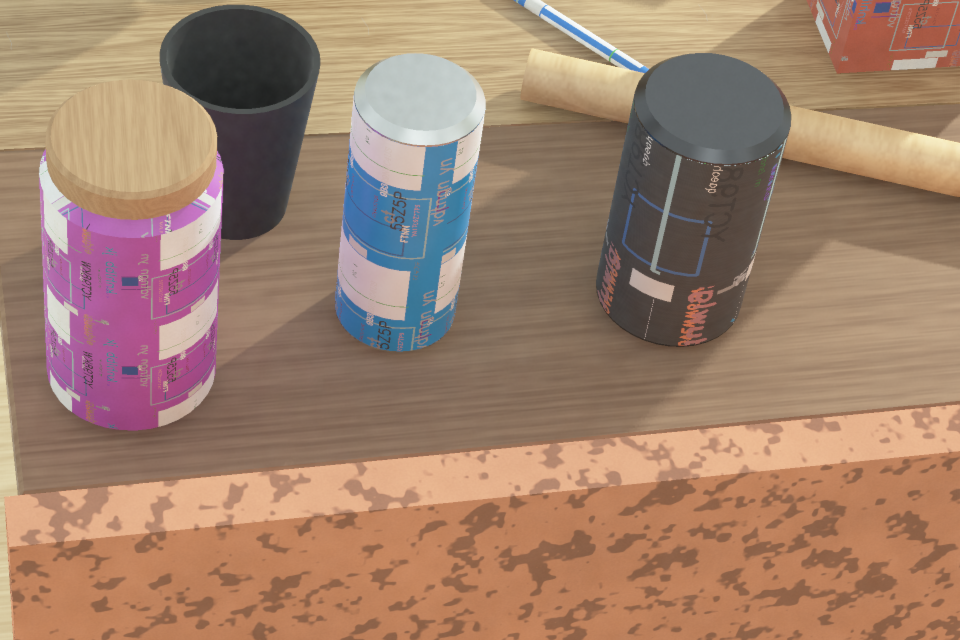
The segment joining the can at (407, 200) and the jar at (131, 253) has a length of 4.7in.
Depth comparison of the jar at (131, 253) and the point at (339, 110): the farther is the point at (339, 110).
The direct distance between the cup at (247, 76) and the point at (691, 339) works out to 9.0in.
